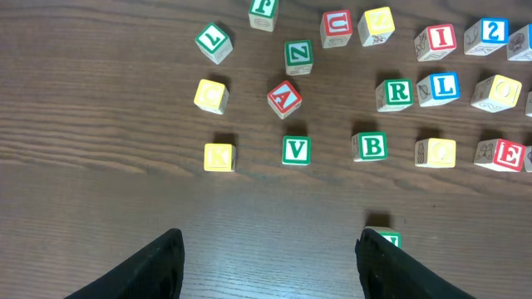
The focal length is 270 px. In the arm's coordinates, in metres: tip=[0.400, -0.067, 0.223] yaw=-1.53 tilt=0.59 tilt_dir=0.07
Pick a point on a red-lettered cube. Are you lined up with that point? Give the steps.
Red-lettered cube: pixel (285, 100)
Where the gripper would land: (270, 202)
Error right in the picture ~ 0.017 m
Error up in the picture ~ 0.115 m
Picture right, in the arm's axes = (cos(yaw), sin(yaw)) = (cos(-1.53), sin(-1.53)) = (0.041, -0.999)
Picture up, in the arm's axes = (-sin(yaw), cos(yaw)) = (0.999, 0.041)
Move = error right * picture right + error up * picture up = 0.017 * (0.041, -0.999) + 0.115 * (0.999, 0.041) = (0.116, -0.012) m
Goal = tip + move = (0.400, -0.067) + (0.116, -0.012) = (0.516, -0.079) m
Distance to move = sqrt(0.116**2 + (-0.012)**2) = 0.117 m
Lined up (within 0.02 m)? 0.117 >= 0.02, so no
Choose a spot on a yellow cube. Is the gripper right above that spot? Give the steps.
Yellow cube: pixel (220, 153)
Where the gripper would land: (270, 202)
Error right in the picture ~ -0.055 m
Error up in the picture ~ 0.055 m
Picture right, in the arm's axes = (cos(yaw), sin(yaw)) = (cos(-1.53), sin(-1.53)) = (0.041, -0.999)
Picture up, in the arm's axes = (-sin(yaw), cos(yaw)) = (0.999, 0.041)
Move = error right * picture right + error up * picture up = -0.055 * (0.041, -0.999) + 0.055 * (0.999, 0.041) = (0.053, 0.057) m
Goal = tip + move = (0.400, -0.067) + (0.053, 0.057) = (0.453, -0.010) m
Distance to move = sqrt(0.053**2 + 0.057**2) = 0.078 m
Lined up (within 0.02 m)? 0.078 >= 0.02, so no
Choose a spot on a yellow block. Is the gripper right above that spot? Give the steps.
Yellow block: pixel (379, 20)
Where the gripper would land: (270, 202)
Error right in the picture ~ 0.125 m
Error up in the picture ~ 0.210 m
Picture right, in the arm's axes = (cos(yaw), sin(yaw)) = (cos(-1.53), sin(-1.53)) = (0.041, -0.999)
Picture up, in the arm's axes = (-sin(yaw), cos(yaw)) = (0.999, 0.041)
Move = error right * picture right + error up * picture up = 0.125 * (0.041, -0.999) + 0.210 * (0.999, 0.041) = (0.215, -0.116) m
Goal = tip + move = (0.400, -0.067) + (0.215, -0.116) = (0.615, -0.183) m
Distance to move = sqrt(0.215**2 + (-0.116)**2) = 0.244 m
Lined up (within 0.02 m)? 0.244 >= 0.02, so no
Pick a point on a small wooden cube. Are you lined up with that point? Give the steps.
Small wooden cube: pixel (495, 95)
Where the gripper would land: (270, 202)
Error right in the picture ~ 0.248 m
Error up in the picture ~ 0.121 m
Picture right, in the arm's axes = (cos(yaw), sin(yaw)) = (cos(-1.53), sin(-1.53)) = (0.041, -0.999)
Picture up, in the arm's axes = (-sin(yaw), cos(yaw)) = (0.999, 0.041)
Move = error right * picture right + error up * picture up = 0.248 * (0.041, -0.999) + 0.121 * (0.999, 0.041) = (0.131, -0.243) m
Goal = tip + move = (0.400, -0.067) + (0.131, -0.243) = (0.531, -0.310) m
Distance to move = sqrt(0.131**2 + (-0.243)**2) = 0.276 m
Lined up (within 0.02 m)? 0.276 >= 0.02, so no
